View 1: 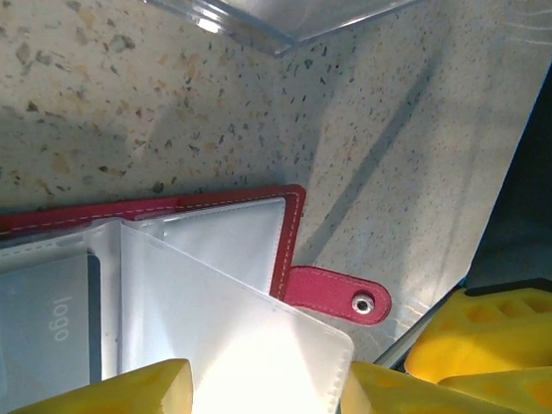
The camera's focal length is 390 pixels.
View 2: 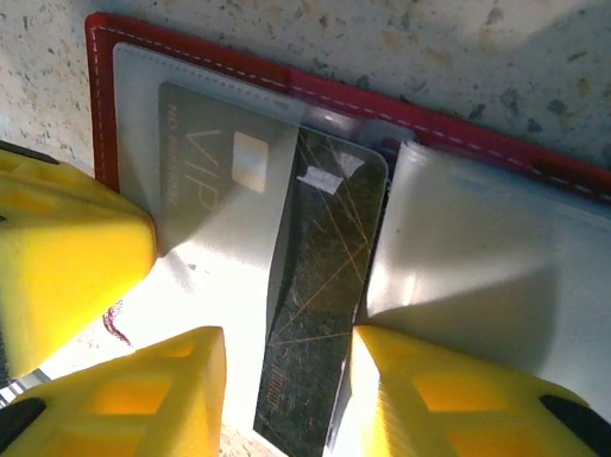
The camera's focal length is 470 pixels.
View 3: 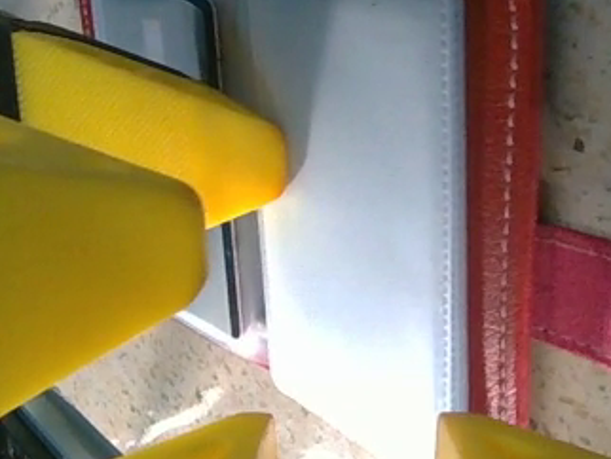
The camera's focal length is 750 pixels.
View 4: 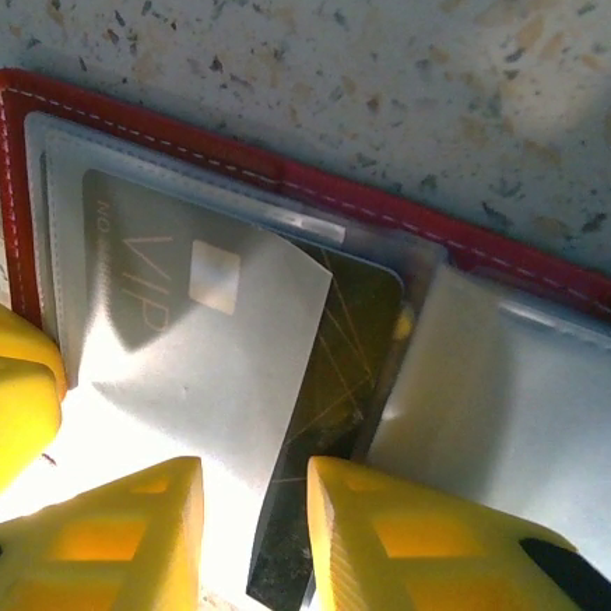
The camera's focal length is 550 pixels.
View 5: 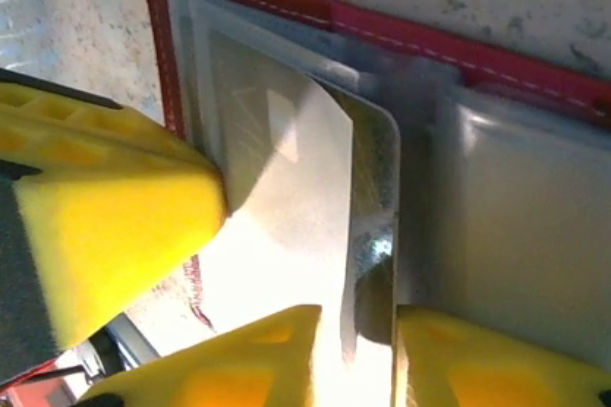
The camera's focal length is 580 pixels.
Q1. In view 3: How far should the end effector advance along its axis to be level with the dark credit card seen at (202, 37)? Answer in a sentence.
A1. Along the tool axis, the dark credit card seen at (202, 37) sits beyond the tool tip by 9.4cm.

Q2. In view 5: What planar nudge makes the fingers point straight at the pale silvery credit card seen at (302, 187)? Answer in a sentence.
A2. To face the pale silvery credit card seen at (302, 187) head-on, the hand should translate 1.0cm left and 1.5cm up.

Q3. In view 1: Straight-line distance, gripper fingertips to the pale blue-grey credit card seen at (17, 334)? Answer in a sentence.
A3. The distance separating the pale blue-grey credit card seen at (17, 334) from the fingertips is 5.7cm.

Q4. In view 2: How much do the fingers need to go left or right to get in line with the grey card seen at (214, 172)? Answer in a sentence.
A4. In the left-right direction, the grey card seen at (214, 172) is displaced from the claw by 1.6cm left.

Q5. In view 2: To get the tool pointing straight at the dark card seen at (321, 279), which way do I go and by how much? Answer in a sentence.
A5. The end effector points straight at the dark card seen at (321, 279) after shifting 0.6cm right and 1.4cm up.

